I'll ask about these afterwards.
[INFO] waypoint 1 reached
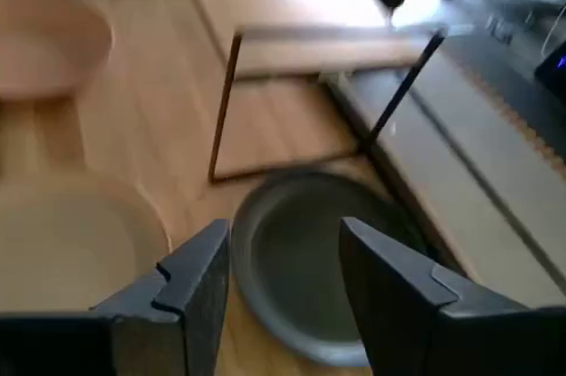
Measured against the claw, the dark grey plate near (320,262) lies right.
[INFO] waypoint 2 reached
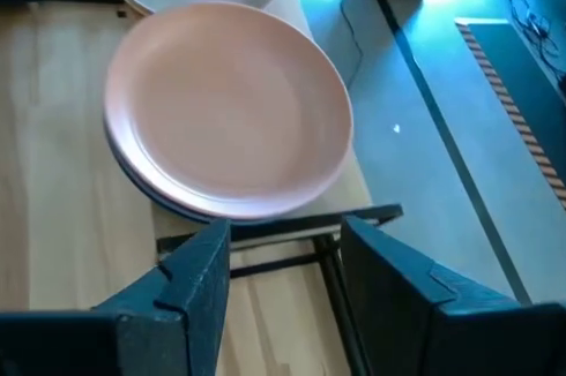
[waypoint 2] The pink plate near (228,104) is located 23 centimetres from the end effector's fingertips.
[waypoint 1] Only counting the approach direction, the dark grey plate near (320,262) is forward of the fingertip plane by 22 centimetres.
